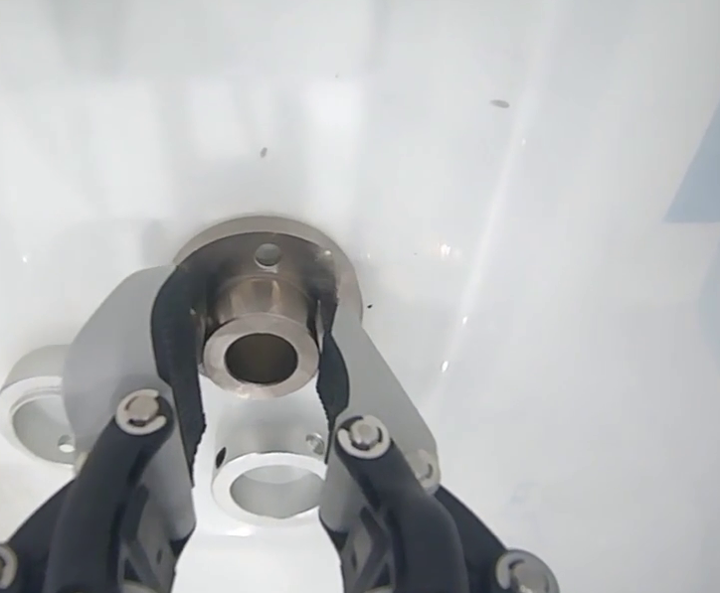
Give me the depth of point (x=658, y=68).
117 mm from the camera.
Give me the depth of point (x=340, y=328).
120 mm from the camera.
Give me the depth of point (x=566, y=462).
207 mm from the camera.
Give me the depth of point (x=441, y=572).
71 mm from the camera.
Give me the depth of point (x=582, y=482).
219 mm from the camera.
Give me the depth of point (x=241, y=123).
107 mm from the camera.
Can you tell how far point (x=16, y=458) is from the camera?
Estimated at 161 mm.
